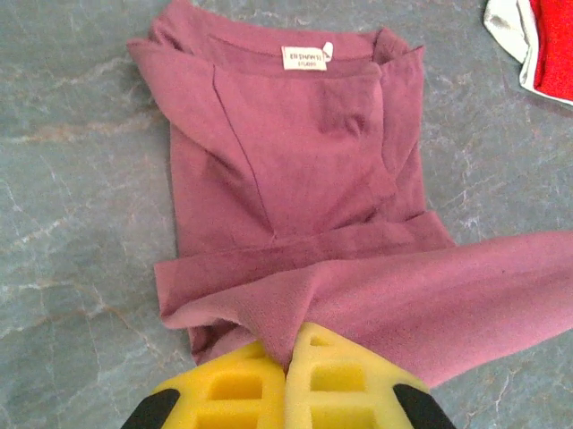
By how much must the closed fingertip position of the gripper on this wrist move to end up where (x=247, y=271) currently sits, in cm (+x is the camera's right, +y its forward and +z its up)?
(-2.4, 13.7, -0.2)

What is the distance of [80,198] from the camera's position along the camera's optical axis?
0.655 feet

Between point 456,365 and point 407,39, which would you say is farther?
point 407,39

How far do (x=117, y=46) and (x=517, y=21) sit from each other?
448 millimetres

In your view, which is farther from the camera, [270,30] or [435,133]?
[435,133]

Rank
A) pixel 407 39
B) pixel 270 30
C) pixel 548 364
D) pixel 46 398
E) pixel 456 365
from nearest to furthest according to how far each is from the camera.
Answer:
pixel 456 365
pixel 46 398
pixel 270 30
pixel 407 39
pixel 548 364

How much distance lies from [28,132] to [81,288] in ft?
0.30

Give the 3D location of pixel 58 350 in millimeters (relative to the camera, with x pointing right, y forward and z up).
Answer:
(-121, 189, -74)

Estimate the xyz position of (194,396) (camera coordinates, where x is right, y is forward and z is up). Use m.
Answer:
(-0.015, 0.062, -0.032)

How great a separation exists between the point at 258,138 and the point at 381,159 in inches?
4.60

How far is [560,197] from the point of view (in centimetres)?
45.8

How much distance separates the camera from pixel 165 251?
21.9cm

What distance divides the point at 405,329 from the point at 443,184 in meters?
0.27

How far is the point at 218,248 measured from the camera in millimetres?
229

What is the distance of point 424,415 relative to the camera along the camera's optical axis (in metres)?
0.06

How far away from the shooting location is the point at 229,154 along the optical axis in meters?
0.22

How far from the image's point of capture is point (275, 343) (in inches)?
3.15

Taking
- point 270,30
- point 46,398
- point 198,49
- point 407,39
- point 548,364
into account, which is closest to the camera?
point 46,398

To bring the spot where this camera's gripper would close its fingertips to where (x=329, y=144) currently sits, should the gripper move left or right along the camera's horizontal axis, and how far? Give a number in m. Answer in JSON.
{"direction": "right", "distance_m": 0.036}

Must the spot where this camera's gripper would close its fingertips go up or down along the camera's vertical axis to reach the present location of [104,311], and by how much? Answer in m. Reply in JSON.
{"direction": "down", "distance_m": 0.021}

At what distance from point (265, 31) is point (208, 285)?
0.19 metres

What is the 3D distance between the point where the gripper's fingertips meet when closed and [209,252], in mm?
141

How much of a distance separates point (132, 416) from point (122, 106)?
20.1cm

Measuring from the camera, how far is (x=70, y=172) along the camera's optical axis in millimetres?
199

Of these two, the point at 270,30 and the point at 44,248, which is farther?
the point at 270,30

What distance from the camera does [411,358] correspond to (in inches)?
4.35

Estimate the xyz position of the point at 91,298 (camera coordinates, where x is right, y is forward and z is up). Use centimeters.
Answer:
(-10.8, 19.9, -4.8)
